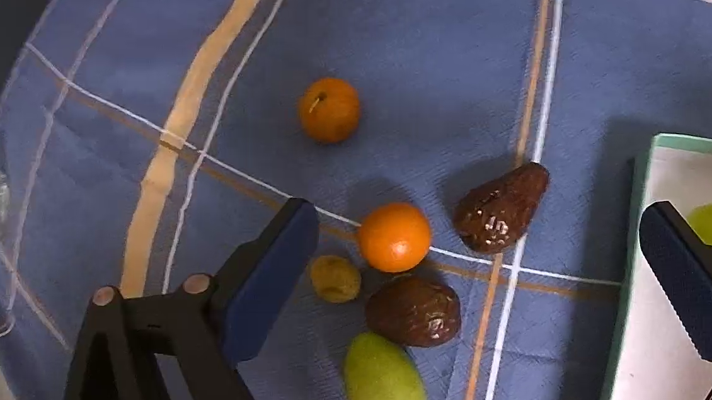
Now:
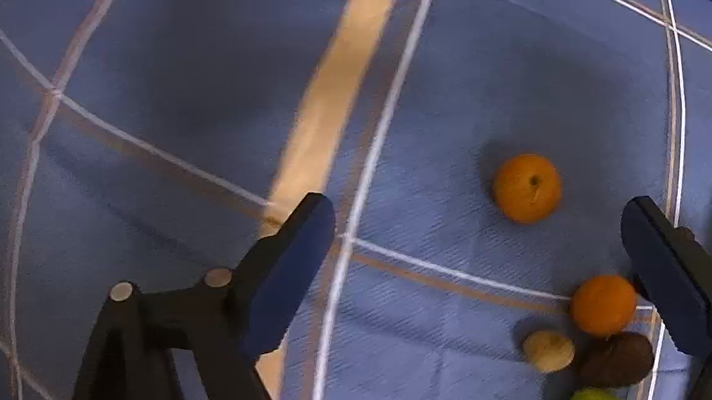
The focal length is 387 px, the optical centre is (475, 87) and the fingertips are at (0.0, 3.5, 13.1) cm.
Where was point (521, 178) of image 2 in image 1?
[312, 96]
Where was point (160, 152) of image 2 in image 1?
[116, 105]
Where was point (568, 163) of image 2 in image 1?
[389, 93]
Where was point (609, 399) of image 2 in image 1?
[396, 353]
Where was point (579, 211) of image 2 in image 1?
[399, 140]
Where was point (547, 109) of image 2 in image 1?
[376, 45]
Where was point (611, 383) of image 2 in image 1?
[400, 335]
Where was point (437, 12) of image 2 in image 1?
out of view
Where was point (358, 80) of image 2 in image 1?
[230, 42]
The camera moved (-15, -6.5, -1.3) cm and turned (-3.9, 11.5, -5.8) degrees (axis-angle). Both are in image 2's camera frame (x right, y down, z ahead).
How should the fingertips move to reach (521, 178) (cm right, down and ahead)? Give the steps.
Match in image 1: (312, 96)
Lens distortion: small
Corrected for the turn = (312, 96) rotated by (3.9, -11.5, 5.8) degrees = (212, 46)
Disparity in x = 212 - 521 = -309 px
Pixels from centre = 212 - 475 = -263 px
Depth = (focal length * move right - pixels from centre * move ahead) / disparity = (387 * (-15) - (-263) * (-1.3)) / (-309) = (-5805 - 341.9) / (-309) = -6146.9 / (-309) = 19.9 cm
Right of the camera = (x - centre x) * depth / focal length = (521 - 475) * 19.9 / 387 = 2.4 cm
Down from the camera = (y - centre y) * depth / focal length = (178 - 87) * 19.9 / 387 = 4.7 cm
Offset = (right, down, depth) - fingertips = (2.4, 4.7, 19.9) - (0.0, 3.5, 13.1) = (2.4, 1.2, 6.8) cm
Would the fingertips close on that exact spot? no
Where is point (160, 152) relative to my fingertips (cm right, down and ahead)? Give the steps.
Match in image 1: (116, 105)
Lens distortion: too large to triangulate
Estimated depth ≈ 16.1 cm
Right of the camera ≈ -17.5 cm
Down from the camera ≈ 3.6 cm
Offset = (right, down, depth) - fingertips = (-17.5, 3.6, 16.1) - (0.0, 3.5, 13.1) = (-17.5, 0.1, 3.0) cm
Would the fingertips close on that exact spot? no
